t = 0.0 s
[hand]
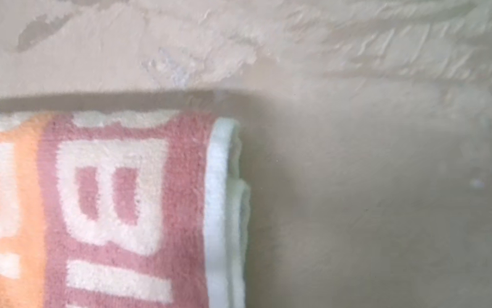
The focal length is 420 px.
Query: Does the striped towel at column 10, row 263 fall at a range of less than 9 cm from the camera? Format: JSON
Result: {"result": false}
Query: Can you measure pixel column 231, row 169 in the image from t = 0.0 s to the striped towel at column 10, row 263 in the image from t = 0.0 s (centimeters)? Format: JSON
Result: {"result_cm": 9.3}
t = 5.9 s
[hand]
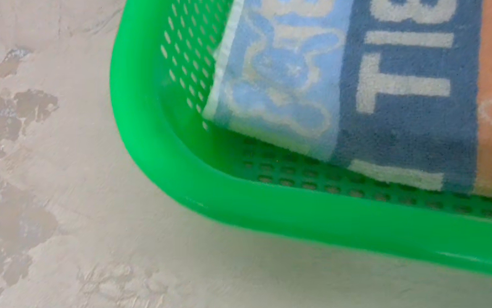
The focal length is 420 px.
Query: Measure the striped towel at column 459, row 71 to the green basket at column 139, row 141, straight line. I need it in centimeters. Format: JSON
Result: {"result_cm": 17.2}
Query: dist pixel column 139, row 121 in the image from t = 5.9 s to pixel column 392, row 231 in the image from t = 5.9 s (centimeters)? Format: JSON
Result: {"result_cm": 9.1}
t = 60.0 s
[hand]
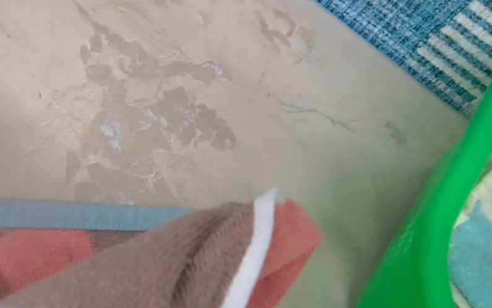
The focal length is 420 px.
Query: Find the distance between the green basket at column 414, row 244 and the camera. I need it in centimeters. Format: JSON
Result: {"result_cm": 20.9}
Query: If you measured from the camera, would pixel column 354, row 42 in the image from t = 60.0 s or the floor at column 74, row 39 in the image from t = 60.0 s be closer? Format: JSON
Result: {"result": "floor at column 74, row 39 in the image from t = 60.0 s"}
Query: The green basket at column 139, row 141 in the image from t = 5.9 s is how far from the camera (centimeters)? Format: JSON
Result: {"result_cm": 15.2}
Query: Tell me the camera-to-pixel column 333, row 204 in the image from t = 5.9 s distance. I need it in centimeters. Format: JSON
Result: {"result_cm": 14.4}
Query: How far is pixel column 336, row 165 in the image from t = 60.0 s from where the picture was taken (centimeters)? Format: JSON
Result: {"result_cm": 33.8}
